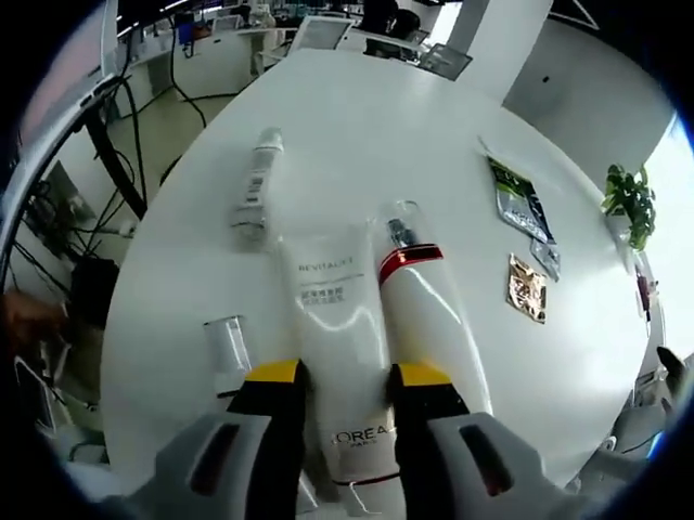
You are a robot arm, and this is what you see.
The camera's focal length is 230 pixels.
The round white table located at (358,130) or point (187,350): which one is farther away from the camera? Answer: The round white table located at (358,130).
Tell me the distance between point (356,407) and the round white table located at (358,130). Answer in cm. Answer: 28.9 cm.
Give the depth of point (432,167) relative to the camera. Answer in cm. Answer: 24.7 cm.
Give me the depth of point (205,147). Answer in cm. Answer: 20.4 cm.
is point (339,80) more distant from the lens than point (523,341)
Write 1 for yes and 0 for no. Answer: 1
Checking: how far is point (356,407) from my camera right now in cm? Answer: 9.3 cm.
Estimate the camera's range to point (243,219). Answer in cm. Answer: 14.5 cm.
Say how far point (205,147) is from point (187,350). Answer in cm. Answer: 22.1 cm.
